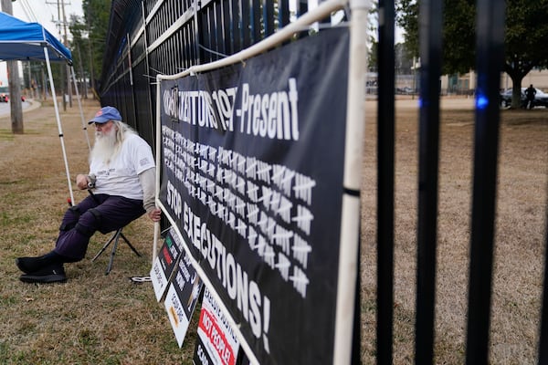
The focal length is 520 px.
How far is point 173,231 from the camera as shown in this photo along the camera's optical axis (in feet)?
12.6

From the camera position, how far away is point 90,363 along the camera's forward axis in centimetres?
299

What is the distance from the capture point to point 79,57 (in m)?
70.6

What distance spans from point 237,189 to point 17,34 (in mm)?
5307

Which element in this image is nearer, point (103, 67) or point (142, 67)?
point (142, 67)

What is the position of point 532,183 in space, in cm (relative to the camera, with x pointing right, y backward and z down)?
(370, -740, 2)

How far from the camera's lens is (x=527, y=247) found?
4469mm

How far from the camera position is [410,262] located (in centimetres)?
421

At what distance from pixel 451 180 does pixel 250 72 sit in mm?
6735

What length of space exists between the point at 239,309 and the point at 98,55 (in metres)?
71.5

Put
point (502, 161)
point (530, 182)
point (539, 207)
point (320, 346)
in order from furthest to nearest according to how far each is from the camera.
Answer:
point (502, 161), point (530, 182), point (539, 207), point (320, 346)

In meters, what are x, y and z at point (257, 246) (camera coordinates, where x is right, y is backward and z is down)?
(-0.06, -1.71, 0.21)

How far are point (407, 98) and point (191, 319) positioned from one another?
5988 centimetres

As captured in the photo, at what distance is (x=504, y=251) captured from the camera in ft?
14.4

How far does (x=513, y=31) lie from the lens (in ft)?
57.2

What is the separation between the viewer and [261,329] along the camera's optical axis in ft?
5.51

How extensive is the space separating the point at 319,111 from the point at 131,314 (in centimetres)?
280

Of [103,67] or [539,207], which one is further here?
[103,67]

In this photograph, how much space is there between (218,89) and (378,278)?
103cm

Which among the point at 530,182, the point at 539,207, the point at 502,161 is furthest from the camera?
the point at 502,161

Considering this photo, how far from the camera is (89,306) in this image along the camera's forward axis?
3734 millimetres

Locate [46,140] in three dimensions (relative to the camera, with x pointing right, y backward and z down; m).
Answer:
(-7.27, -16.52, -1.33)
